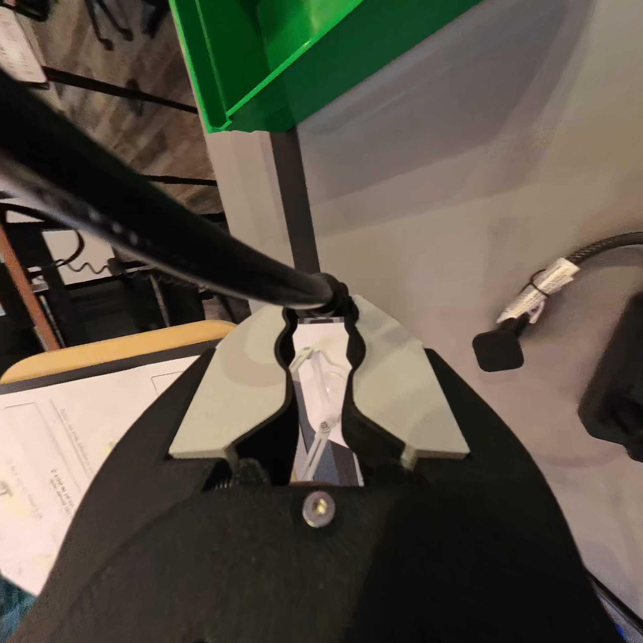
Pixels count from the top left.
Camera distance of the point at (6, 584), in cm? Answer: Estimated at 301.8 cm.
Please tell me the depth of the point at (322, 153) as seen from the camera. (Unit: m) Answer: Somewhere near 0.316 m.
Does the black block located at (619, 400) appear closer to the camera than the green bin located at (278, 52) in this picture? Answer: Yes
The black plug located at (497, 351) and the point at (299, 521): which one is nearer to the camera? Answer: The point at (299, 521), it seems.
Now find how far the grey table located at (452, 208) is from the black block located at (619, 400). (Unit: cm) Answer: 19.9 cm or so.
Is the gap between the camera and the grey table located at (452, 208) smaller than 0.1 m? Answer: No
